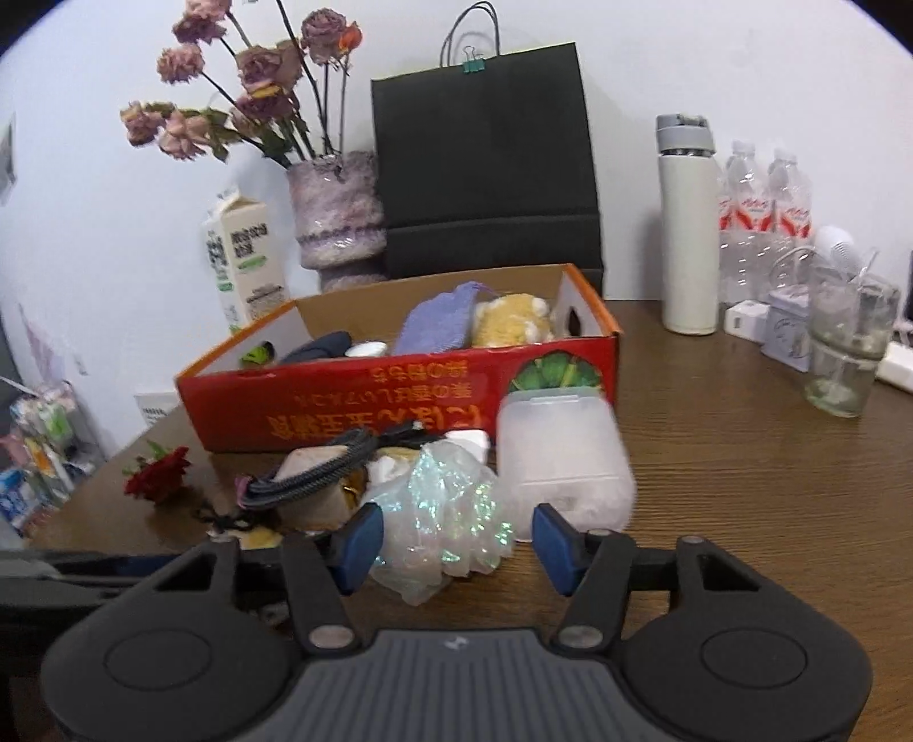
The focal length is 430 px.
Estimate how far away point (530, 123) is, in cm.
36.9
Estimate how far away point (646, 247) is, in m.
0.499
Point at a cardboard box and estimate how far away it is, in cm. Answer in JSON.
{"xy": [274, 408], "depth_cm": 27.5}
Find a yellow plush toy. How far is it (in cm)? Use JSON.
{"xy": [514, 318], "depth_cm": 33.3}
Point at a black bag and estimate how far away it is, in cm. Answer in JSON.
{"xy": [486, 178], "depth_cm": 41.7}
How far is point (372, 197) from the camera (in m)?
0.486
